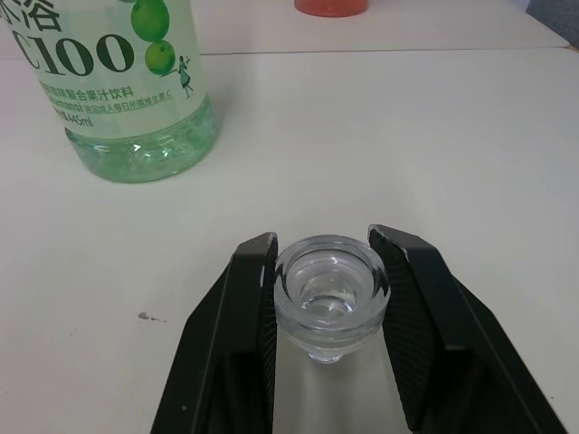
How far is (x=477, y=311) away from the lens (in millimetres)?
63

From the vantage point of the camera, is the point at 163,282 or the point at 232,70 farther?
the point at 232,70

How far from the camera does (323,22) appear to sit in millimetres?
268

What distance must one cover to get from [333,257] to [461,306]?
3.3cm

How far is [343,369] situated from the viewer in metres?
0.09

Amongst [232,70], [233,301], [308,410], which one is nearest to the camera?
[233,301]

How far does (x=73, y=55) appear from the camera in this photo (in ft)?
0.36

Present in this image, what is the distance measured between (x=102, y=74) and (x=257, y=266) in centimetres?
8.8

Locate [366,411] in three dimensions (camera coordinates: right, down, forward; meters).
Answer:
(0.018, 0.049, 0.086)

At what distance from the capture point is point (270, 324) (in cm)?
7.3

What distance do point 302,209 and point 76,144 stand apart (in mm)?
92

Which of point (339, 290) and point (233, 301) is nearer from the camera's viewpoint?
point (233, 301)

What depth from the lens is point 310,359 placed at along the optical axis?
3.73 inches

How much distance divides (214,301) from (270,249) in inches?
0.82

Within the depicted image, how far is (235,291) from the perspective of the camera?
68 mm

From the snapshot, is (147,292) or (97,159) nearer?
(147,292)

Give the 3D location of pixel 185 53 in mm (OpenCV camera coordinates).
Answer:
(-39, -59, 132)

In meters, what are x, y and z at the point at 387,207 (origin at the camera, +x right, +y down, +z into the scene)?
(0.037, -0.002, 0.135)

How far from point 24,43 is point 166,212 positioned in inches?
2.66

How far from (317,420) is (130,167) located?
4.48 inches

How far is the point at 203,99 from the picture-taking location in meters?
0.15

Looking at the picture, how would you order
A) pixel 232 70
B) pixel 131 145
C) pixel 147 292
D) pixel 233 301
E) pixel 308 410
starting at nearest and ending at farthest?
pixel 233 301 → pixel 308 410 → pixel 147 292 → pixel 131 145 → pixel 232 70

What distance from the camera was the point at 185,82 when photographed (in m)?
0.14
